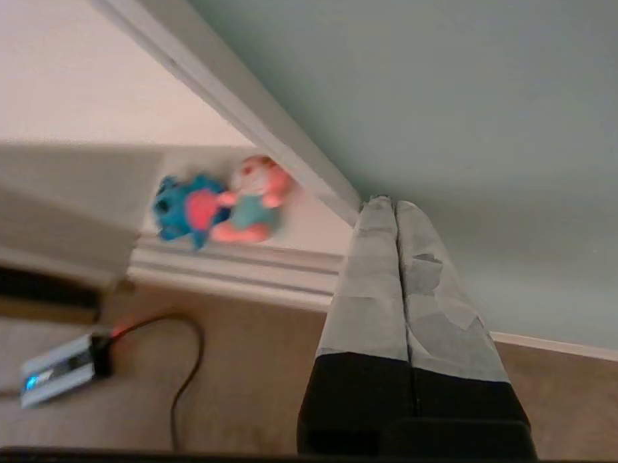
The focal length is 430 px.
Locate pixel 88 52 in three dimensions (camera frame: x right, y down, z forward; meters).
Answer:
(-0.236, -0.193, 0.486)

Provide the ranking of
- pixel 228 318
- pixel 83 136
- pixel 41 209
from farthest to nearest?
pixel 228 318 → pixel 41 209 → pixel 83 136

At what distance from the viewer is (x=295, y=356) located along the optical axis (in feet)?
2.916

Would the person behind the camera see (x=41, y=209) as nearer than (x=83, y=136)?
No

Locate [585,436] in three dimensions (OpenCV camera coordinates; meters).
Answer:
(0.461, 0.342, 0.666)

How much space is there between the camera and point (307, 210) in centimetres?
87.7

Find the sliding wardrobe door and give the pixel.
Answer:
(521,127)

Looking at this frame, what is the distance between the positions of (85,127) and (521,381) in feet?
2.479

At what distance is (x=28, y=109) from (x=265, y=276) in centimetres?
49.5

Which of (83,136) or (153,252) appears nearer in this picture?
(83,136)

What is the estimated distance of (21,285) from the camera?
0.986 m

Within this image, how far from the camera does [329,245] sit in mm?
839

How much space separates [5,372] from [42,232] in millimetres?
549

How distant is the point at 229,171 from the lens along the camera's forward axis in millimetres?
934

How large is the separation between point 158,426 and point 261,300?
0.349 meters

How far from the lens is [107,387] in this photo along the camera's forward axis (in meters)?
1.031

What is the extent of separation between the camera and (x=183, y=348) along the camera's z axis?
98.9cm

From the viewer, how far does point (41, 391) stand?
103.7 cm
